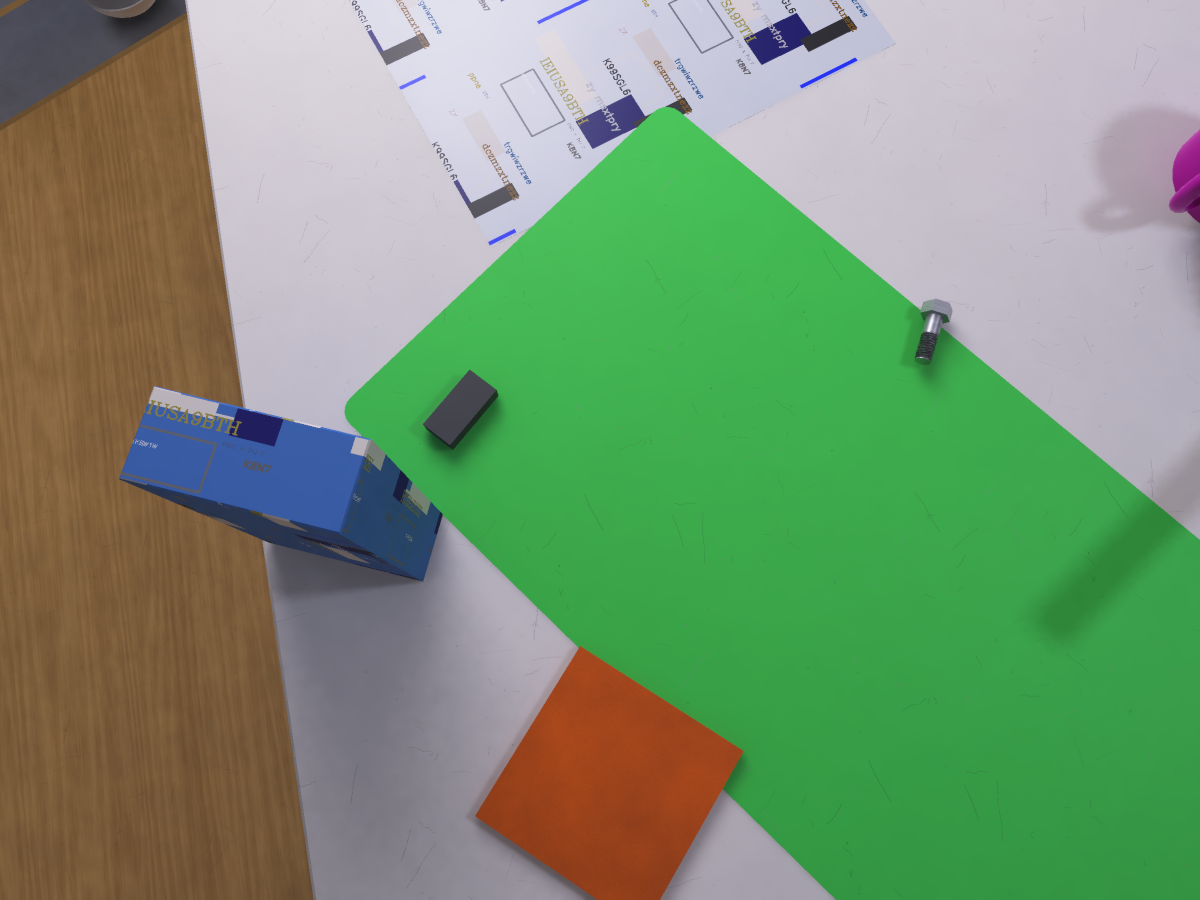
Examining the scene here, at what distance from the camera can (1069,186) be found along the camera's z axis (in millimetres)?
586

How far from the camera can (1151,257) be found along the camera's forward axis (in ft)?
1.884

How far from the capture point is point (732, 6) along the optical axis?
0.619m

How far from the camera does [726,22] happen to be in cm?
61.6

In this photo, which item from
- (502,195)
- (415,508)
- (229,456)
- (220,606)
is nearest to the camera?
(229,456)

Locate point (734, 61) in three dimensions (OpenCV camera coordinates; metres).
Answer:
(0.087, -0.252, 0.609)

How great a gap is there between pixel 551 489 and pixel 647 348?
0.337ft

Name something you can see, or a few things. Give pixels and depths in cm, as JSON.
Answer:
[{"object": "bolt", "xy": [931, 328], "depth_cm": 55.0}, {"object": "box", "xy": [284, 482], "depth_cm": 36.7}]

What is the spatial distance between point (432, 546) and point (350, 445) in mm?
169

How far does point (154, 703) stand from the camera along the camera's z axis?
125.4cm

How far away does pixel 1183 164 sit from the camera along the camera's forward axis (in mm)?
576

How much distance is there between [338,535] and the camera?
36.7 cm

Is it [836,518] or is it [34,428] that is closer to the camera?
[836,518]

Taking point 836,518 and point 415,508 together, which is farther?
point 836,518

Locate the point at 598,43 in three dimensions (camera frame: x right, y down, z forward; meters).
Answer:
(-0.001, -0.265, 0.612)

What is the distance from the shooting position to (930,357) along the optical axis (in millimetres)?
547

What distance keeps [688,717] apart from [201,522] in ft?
3.316

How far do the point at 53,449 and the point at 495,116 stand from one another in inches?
41.29
